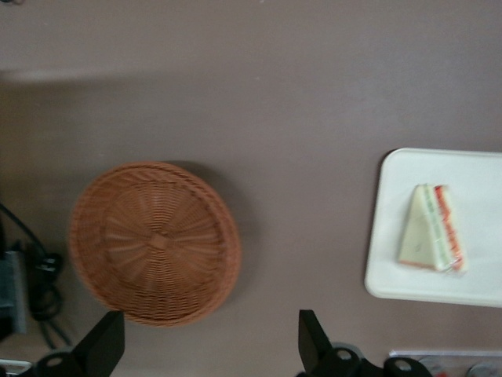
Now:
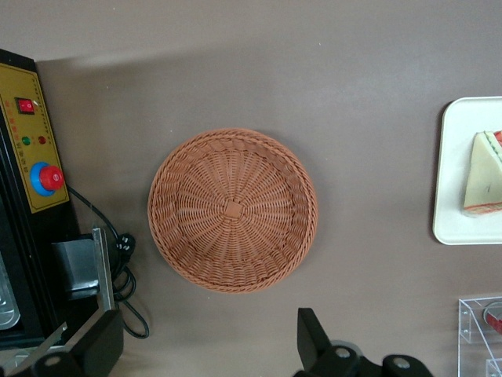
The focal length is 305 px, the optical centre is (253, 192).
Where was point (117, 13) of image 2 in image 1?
[50, 29]
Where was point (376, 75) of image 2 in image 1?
[314, 116]
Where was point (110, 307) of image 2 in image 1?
[24, 330]
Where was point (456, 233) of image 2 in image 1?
[389, 286]
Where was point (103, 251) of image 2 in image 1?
[19, 274]
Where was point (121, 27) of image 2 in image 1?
[54, 44]
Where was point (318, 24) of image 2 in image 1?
[257, 58]
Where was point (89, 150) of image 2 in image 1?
[19, 166]
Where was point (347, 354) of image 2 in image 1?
on the gripper
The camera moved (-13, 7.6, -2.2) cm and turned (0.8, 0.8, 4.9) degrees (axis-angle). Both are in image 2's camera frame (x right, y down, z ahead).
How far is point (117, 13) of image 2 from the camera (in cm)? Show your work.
Match in image 1: (50, 29)
Lens distortion: small
Without the rotation = (50, 29) rotated by (-0.8, -0.8, -4.9) degrees = (32, 51)
Shift in x = 32 - 117 = -85 px
Pixels from centre = 32 - 253 = -221 px
Depth = (focal length × move right - pixels from centre × move ahead) / shift = (305 × (-13) - (-221) × (-2.2)) / (-85) = (-3965 - 486.2) / (-85) = -4451.2 / (-85) = 52.4 cm
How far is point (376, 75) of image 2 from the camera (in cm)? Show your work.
Match in image 1: (314, 116)
Lens distortion: small
Without the rotation = (314, 116) rotated by (-0.8, -0.8, -4.9) degrees = (303, 116)
Shift in x = 303 - 376 = -73 px
Pixels from centre = 303 - 253 = 50 px
Depth = (focal length × move right - pixels from centre × move ahead) / shift = (305 × (-13) - 50 × (-2.2)) / (-73) = (-3965 - (-110)) / (-73) = -3855 / (-73) = 52.8 cm
